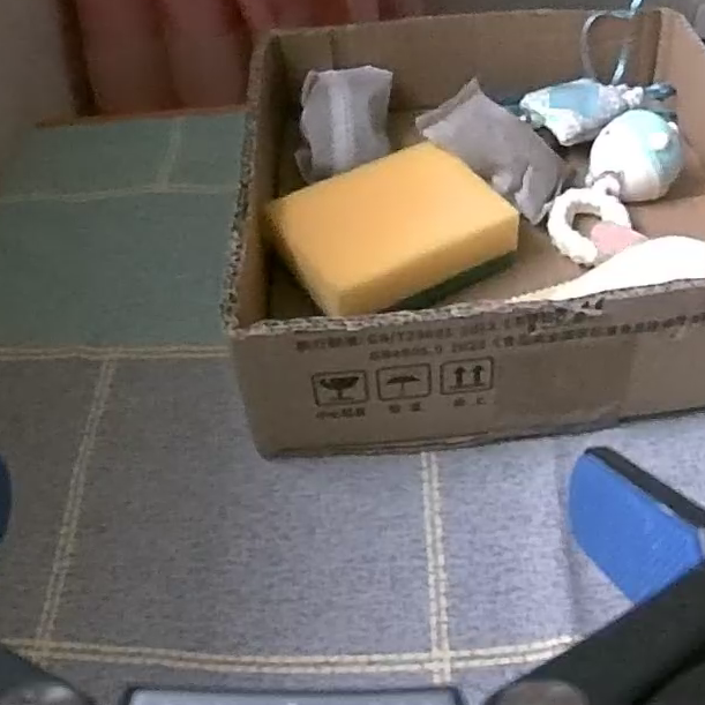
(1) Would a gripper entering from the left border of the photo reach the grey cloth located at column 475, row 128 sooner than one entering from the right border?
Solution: no
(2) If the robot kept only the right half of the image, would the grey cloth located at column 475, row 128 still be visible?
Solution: yes
